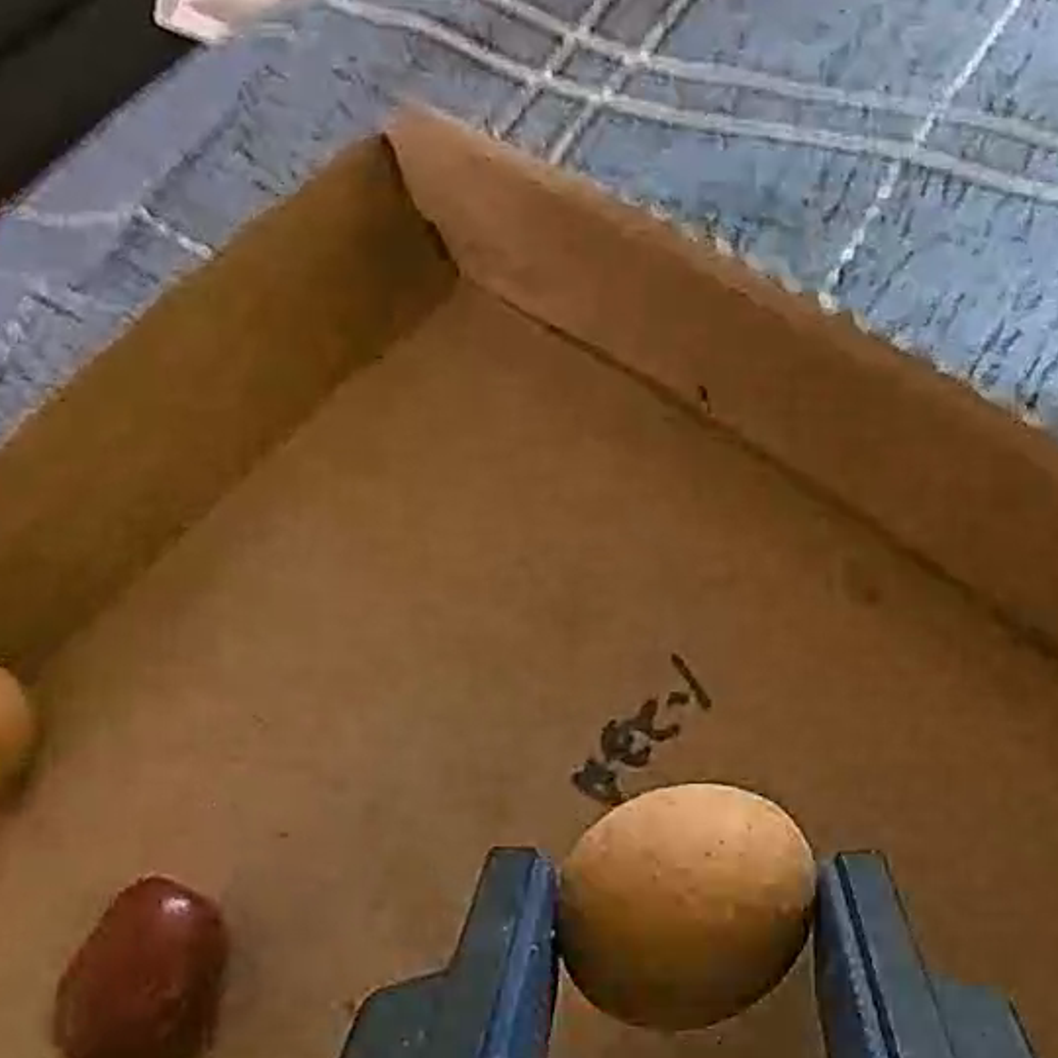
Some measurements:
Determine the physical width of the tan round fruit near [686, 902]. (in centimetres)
2.5

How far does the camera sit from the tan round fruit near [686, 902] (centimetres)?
11.1

